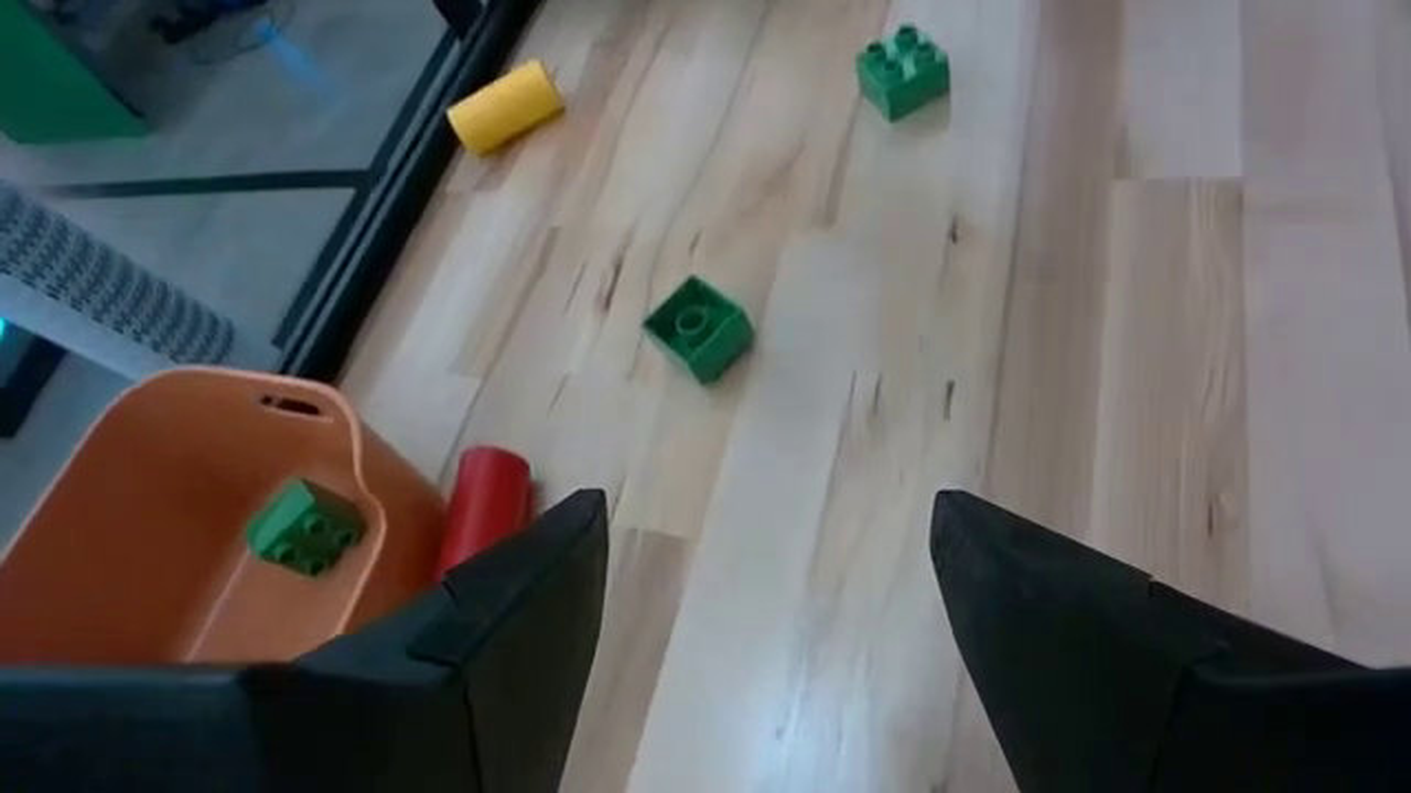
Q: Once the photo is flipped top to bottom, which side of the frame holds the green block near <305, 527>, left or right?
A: left
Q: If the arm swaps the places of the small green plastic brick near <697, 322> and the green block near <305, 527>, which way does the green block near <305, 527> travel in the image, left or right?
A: right
